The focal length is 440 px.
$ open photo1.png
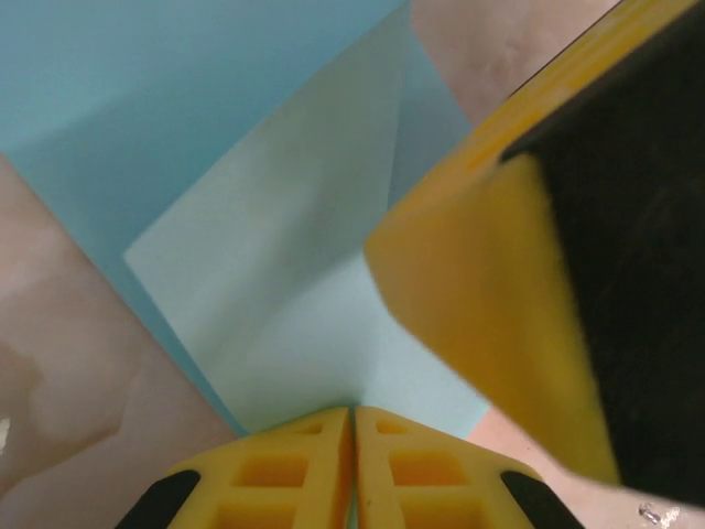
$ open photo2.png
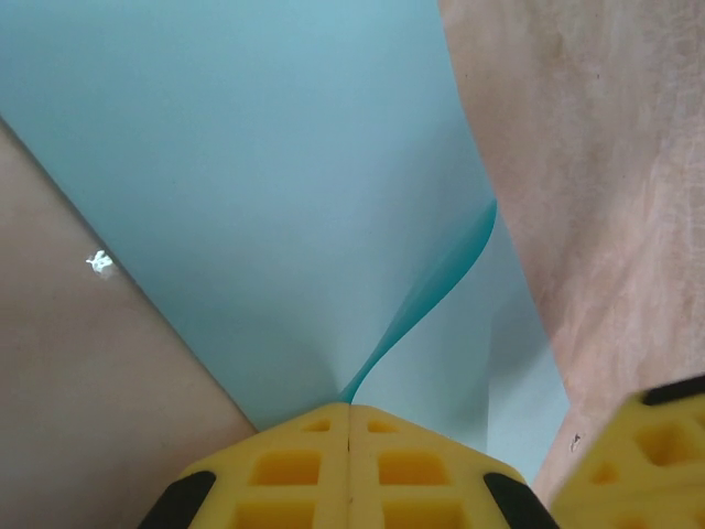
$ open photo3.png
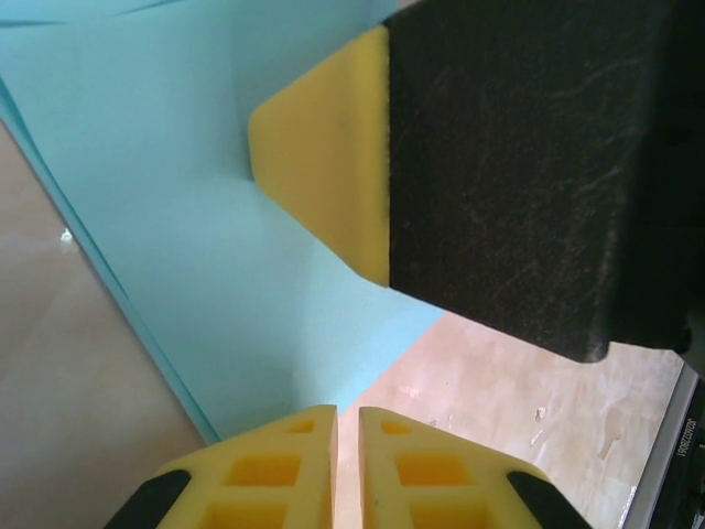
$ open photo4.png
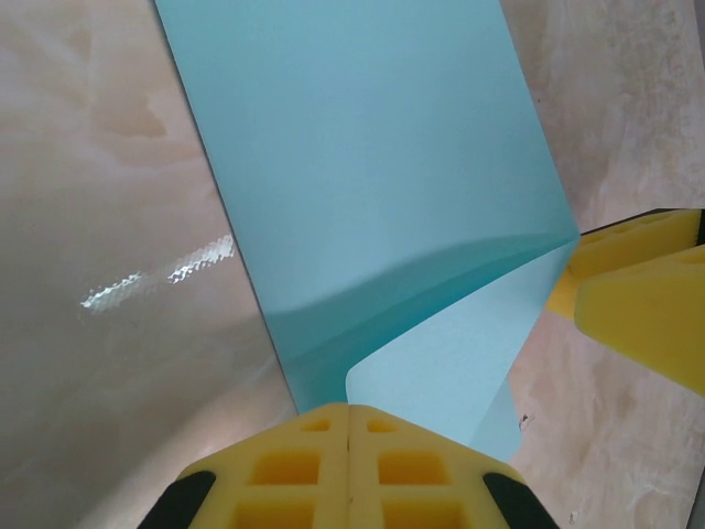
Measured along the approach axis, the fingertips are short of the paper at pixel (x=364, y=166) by 67 mm.
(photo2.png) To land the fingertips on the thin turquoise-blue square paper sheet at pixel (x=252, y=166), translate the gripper 18 mm left, 54 mm up and 12 mm forward.
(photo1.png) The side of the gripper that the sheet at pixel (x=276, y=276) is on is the left.
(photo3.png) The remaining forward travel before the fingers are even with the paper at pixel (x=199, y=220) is 8 mm.
